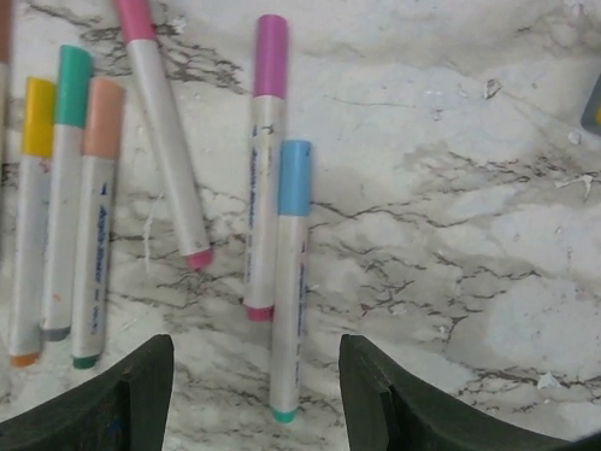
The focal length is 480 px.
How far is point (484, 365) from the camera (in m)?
0.22
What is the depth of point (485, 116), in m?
0.20
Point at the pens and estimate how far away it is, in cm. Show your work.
Position in the image: (69, 211)
Edges: (52, 339), (76, 47)
Span in the image = √((76 − 52)² + (339 − 47)²) = 293 px
Actual span ≈ 12.1 cm
Depth = focal length × actual span ÷ span in the image = 480 × 12.1 ÷ 293 = 19.8 cm
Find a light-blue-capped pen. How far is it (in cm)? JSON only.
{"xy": [288, 283], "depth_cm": 20.2}
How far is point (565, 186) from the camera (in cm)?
20.3
